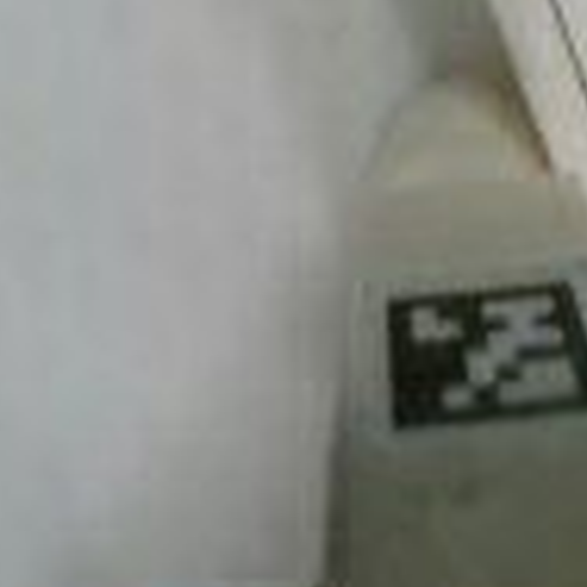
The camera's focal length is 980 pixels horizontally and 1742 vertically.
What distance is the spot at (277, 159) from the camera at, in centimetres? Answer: 16.2 centimetres
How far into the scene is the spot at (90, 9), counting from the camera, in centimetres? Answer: 16.4 centimetres
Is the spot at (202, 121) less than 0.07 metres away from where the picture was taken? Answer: no
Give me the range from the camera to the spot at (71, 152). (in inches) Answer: 6.6 inches
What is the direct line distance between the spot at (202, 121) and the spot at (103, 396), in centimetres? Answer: 3.2 centimetres
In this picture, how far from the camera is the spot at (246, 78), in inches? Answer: 6.3 inches
